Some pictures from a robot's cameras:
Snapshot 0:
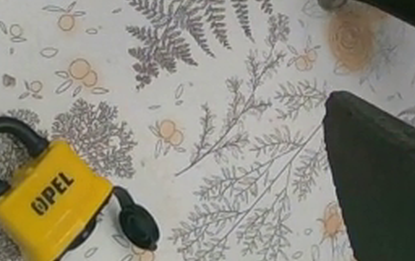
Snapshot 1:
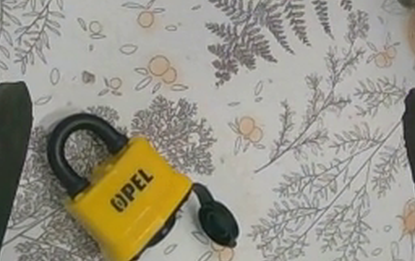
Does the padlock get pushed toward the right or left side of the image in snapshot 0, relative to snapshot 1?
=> left
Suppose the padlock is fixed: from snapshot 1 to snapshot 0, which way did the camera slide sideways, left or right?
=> right
